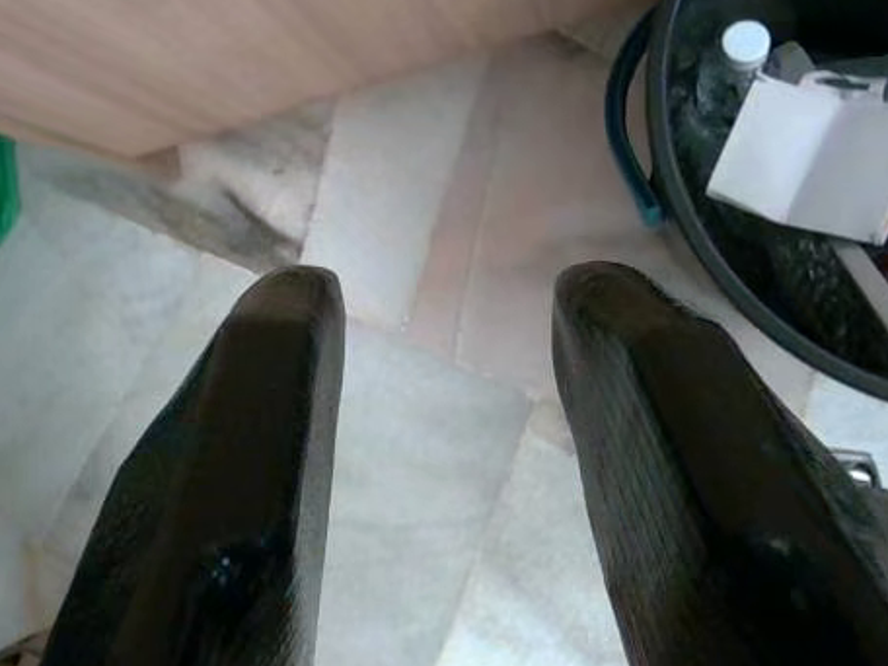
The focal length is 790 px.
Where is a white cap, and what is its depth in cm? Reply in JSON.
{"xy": [746, 39], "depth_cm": 50.6}
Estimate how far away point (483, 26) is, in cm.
58.3
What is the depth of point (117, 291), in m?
0.75
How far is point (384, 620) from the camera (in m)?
0.65
